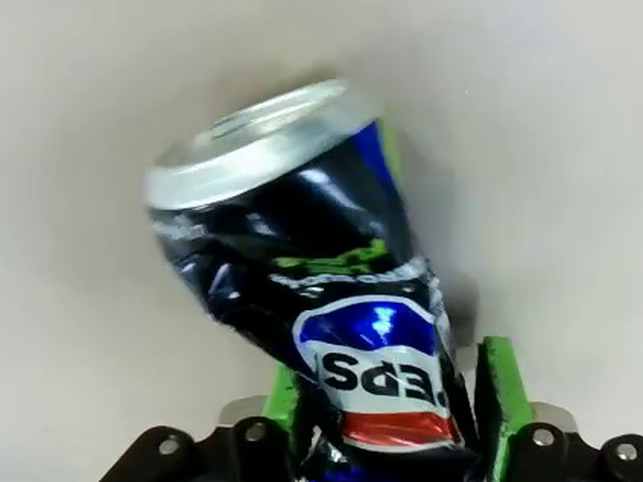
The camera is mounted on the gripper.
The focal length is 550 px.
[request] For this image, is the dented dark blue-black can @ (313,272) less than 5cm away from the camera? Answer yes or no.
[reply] No.
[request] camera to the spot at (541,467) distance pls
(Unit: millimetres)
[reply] Around 93mm.
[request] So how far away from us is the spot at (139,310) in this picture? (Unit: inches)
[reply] Around 5.8in.
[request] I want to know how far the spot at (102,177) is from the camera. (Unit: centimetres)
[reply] Around 13.4cm.
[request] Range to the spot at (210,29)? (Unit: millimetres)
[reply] Around 122mm.
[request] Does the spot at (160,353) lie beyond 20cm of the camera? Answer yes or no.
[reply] No.
